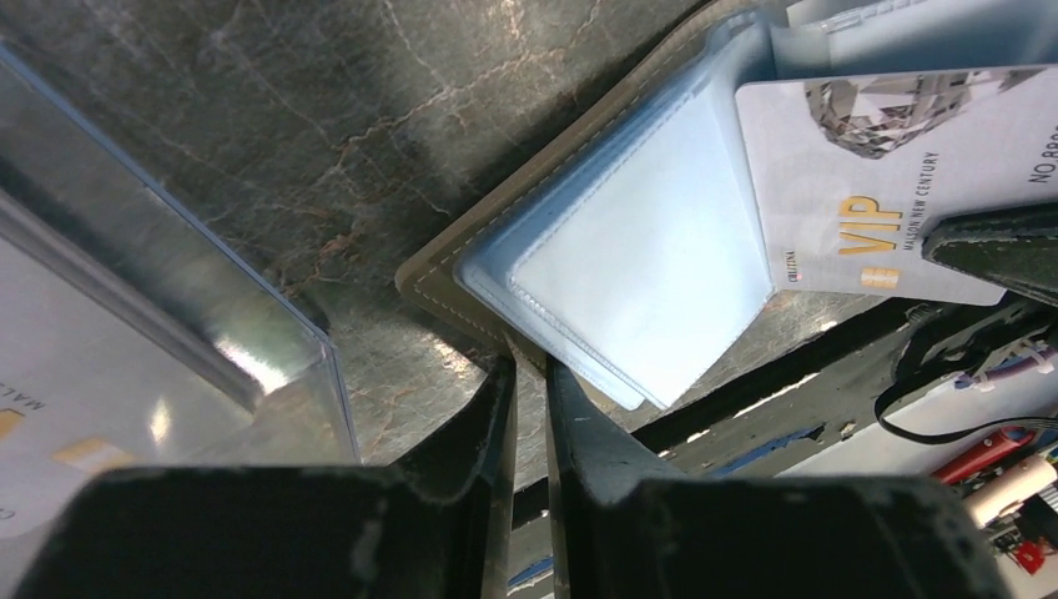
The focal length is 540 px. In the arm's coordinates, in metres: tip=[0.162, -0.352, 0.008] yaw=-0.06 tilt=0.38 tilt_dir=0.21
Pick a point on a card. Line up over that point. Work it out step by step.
Card: pixel (887, 152)
Spot straight below the gripper: (527, 363)
Error right in the picture ≈ 0.065 m
Error up in the picture ≈ 0.066 m
Picture right, in the arm's axes = (cos(yaw), sin(yaw)) = (cos(-0.06), sin(-0.06)) = (0.998, -0.060)
Picture up, in the arm's axes = (-sin(yaw), cos(yaw)) = (0.060, 0.998)
Move = error right × picture right + error up × picture up = 0.065 × (0.998, -0.060) + 0.066 × (0.060, 0.998) = (0.069, 0.062) m
Target = tip + move = (0.162, -0.352) + (0.069, 0.062) = (0.231, -0.290) m
Length of the move = √(0.069² + 0.062²) = 0.093 m
Lined up to begin with (within 0.02 m)? 0.093 ≥ 0.02, so no
